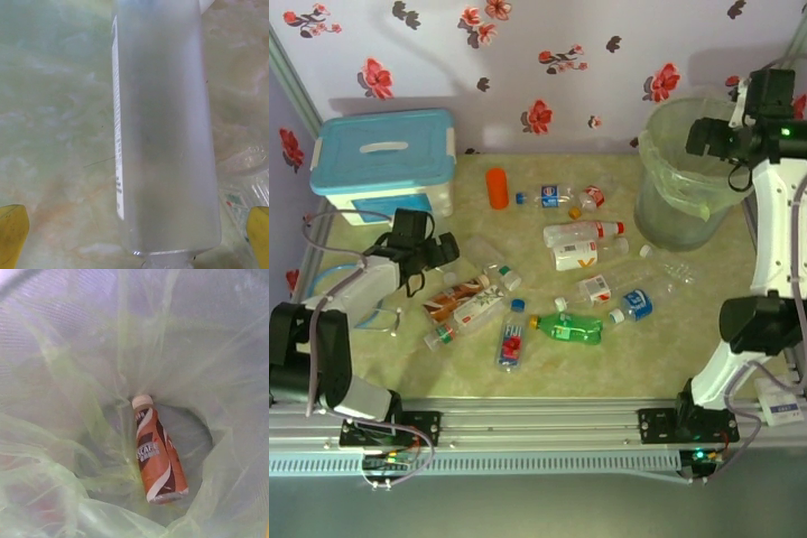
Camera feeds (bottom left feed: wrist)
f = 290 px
1. The gripper must shift which way to line up with the brown bottle at (157, 458), left or right?
right
2. How far away from the viewer does the brown bottle at (157, 458) sit?
about 385 millimetres
